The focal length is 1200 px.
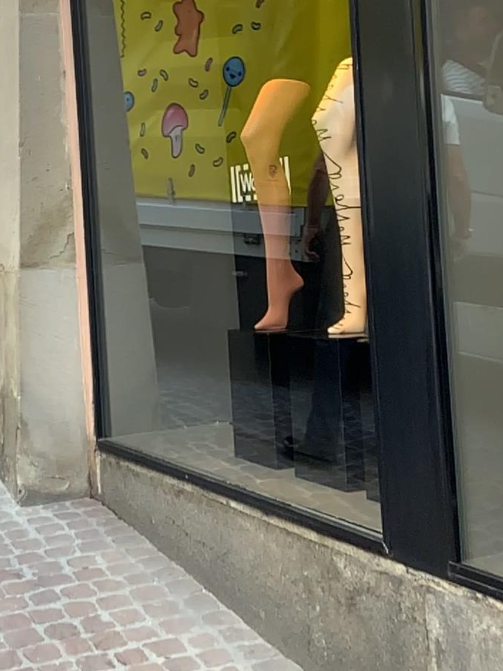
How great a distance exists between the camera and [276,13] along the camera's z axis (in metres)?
3.91

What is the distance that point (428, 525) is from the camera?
249 centimetres

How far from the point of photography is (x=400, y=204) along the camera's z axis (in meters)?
2.40

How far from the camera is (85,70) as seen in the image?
415 cm

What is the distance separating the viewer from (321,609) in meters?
2.86

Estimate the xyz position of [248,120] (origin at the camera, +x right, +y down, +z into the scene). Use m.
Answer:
(-0.01, -0.64, 3.57)

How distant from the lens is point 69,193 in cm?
414

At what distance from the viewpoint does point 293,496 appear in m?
3.06

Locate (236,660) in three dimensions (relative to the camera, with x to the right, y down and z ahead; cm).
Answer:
(-4, 79, 302)

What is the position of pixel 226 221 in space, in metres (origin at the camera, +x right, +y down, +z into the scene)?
(-0.09, -0.41, 4.25)

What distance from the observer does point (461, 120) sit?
2.43 meters

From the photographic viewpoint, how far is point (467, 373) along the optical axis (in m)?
2.45
